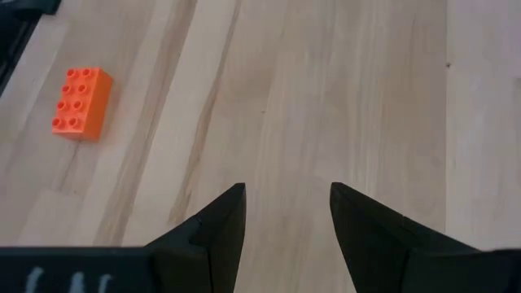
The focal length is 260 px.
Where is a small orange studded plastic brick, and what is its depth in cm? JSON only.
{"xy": [85, 89], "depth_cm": 22.4}
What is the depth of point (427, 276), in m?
0.051
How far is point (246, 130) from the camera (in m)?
0.218
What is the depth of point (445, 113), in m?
0.200
